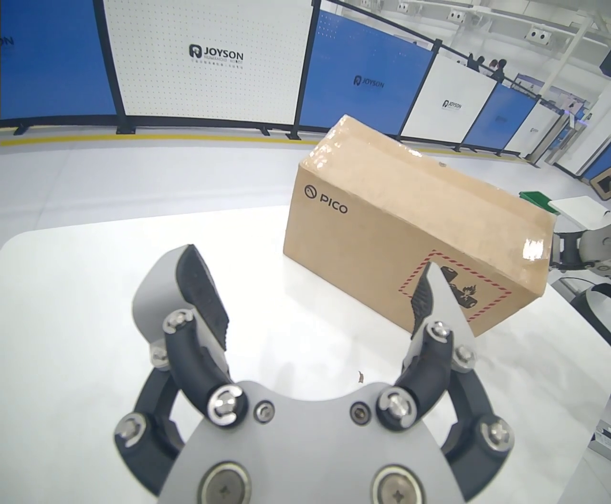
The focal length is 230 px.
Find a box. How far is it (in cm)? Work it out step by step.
Position in the image: (376, 209)
Edges: (295, 183), (536, 298)
Span in pixels = √((536 − 295)² + (298 − 183)²) = 267 px
True span ≈ 29.9 cm
Distance = focal length × true span ÷ span in pixels = 230 × 29.9 ÷ 267 = 25.8 cm
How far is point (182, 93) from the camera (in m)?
1.743
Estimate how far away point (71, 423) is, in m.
0.193
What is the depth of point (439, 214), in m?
0.264
